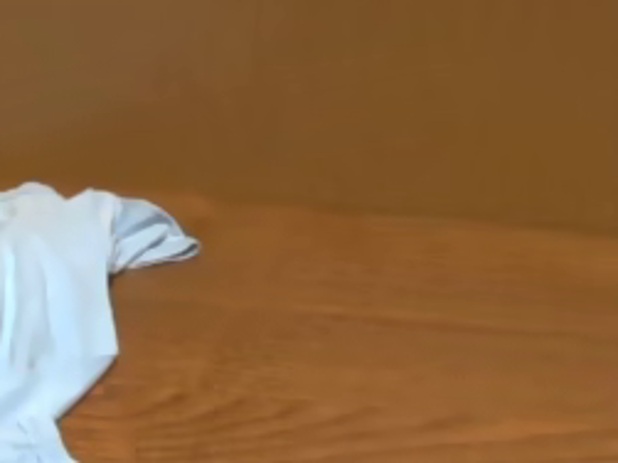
Question: Based on this photo, what's the distance between the surface at [104, 153] and the surface at [252, 50]? Round it. Write numbers in words.
Answer: fourteen centimetres

Question: Let me know the depth of the surface at [104, 153]. Round it. Write numbers in words.
Answer: sixty-one centimetres

Question: Depth reading at the surface at [163, 230]? Round it. Write numbers in words.
Answer: fifty-three centimetres

